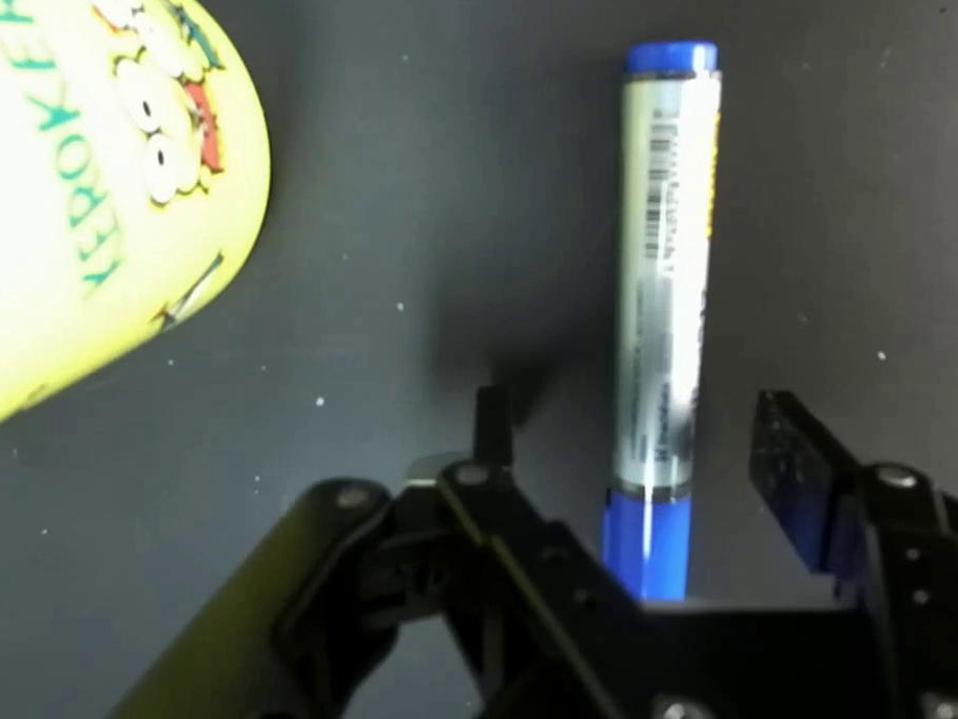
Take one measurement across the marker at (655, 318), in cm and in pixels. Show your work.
Real size ≈ 1.7 cm
Edges: (618, 316), (703, 322)
Size in the image = sqrt((703 - 618)^2 + (322 - 316)^2) = 85 px
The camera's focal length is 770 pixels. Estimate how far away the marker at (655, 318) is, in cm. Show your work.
Distance = focal length * real size / size in the image = 770 * 1.7 / 85 = 15.4 cm
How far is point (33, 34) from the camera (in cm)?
9.2
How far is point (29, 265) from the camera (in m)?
0.09
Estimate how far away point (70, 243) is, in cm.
9.7
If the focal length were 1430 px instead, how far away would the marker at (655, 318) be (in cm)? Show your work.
Distance = focal length * real size / size in the image = 1430 * 1.7 / 85 = 28.6 cm
